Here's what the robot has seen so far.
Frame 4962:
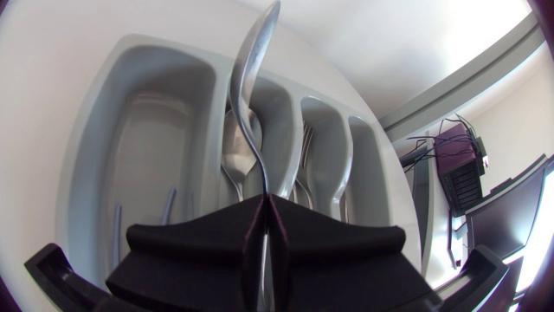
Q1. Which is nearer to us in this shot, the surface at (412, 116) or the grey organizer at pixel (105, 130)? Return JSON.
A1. {"answer": "grey organizer at pixel (105, 130)"}

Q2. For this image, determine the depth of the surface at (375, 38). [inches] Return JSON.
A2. {"answer_in": 16.2}

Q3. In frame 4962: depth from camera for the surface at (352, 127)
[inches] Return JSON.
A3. {"answer_in": 8.5}

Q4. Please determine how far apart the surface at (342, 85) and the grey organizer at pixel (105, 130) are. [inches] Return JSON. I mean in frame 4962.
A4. {"answer_in": 14.9}

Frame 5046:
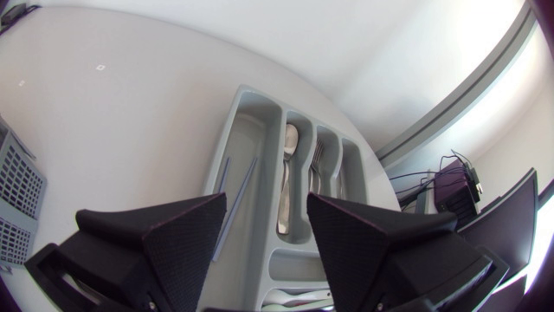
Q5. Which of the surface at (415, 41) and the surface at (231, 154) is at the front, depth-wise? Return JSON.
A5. {"answer": "surface at (231, 154)"}

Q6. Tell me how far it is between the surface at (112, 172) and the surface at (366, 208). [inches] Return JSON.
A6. {"answer_in": 11.0}

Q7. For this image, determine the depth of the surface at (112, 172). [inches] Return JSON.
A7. {"answer_in": 7.8}

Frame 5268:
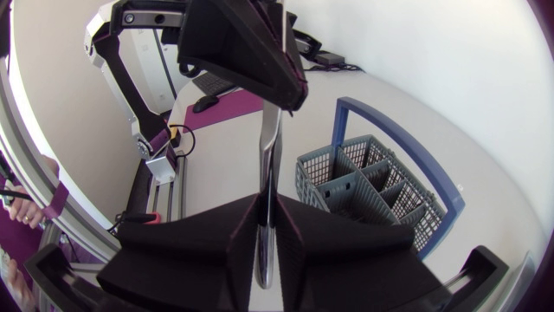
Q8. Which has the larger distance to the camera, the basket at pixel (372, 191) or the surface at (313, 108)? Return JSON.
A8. {"answer": "surface at (313, 108)"}

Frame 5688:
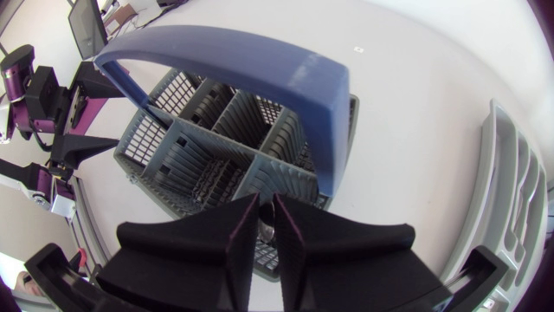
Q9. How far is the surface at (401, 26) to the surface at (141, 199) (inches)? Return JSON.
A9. {"answer_in": 26.6}

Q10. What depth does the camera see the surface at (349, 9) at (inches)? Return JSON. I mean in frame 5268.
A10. {"answer_in": 32.1}

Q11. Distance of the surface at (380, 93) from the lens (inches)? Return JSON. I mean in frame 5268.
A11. {"answer_in": 27.6}

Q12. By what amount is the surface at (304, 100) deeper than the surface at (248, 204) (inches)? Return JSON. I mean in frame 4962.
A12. {"answer_in": 3.8}

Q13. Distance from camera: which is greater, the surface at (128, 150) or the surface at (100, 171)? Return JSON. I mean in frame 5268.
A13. {"answer": "surface at (128, 150)"}

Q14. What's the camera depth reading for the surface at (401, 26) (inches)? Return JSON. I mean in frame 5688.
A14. {"answer_in": 13.4}

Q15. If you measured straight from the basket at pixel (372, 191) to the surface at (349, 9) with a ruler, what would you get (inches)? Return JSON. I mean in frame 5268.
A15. {"answer_in": 40.6}

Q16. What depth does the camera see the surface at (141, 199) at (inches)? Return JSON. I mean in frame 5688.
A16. {"answer_in": 11.0}

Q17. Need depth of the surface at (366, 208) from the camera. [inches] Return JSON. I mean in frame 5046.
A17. {"answer_in": 2.9}

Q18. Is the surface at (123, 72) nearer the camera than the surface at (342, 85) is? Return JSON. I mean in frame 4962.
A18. {"answer": true}

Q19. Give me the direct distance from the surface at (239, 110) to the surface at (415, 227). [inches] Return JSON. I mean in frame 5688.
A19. {"answer_in": 10.4}

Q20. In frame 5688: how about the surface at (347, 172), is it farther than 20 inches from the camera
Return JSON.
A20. {"answer": false}

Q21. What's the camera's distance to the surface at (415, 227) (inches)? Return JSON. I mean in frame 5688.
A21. {"answer_in": 7.2}

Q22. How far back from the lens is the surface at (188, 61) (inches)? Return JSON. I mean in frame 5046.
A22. {"answer_in": 14.9}

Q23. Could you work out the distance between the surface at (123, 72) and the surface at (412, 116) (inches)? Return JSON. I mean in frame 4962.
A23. {"answer_in": 19.0}

